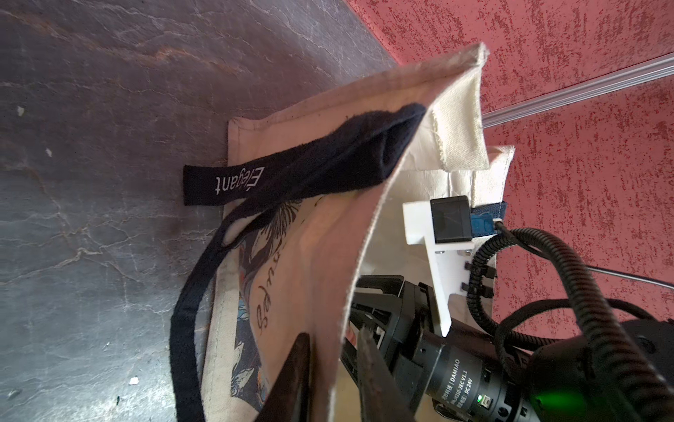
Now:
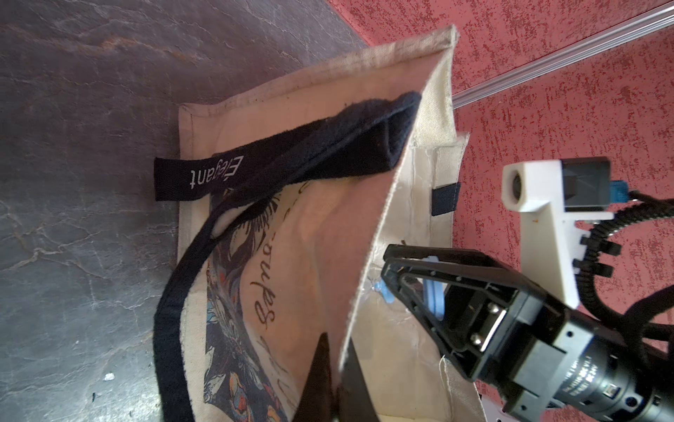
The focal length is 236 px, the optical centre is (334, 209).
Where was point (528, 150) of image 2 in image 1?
[553, 178]
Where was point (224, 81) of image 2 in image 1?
[262, 94]
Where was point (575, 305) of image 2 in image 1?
moved
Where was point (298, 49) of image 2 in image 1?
[332, 65]
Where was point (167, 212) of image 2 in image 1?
[200, 219]
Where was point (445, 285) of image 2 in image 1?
moved
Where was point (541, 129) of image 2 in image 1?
[567, 158]
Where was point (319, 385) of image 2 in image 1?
on the gripper
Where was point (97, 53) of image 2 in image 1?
[151, 63]
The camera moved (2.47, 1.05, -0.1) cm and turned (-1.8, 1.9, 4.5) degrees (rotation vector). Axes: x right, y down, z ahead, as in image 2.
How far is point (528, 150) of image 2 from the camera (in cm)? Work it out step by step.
Match in image 1: (553, 178)
Lens distortion: small
Without the rotation = (553, 178) rotated by (1.8, -1.9, -4.5) degrees = (537, 155)
Shift in x = 537 - 528 = 9 px, too small to triangulate
Depth: about 69.0 cm
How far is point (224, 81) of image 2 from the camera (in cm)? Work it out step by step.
Match in image 1: (262, 94)
Lens distortion: small, but non-square pixels can throw off triangulation
Depth: about 30.1 cm
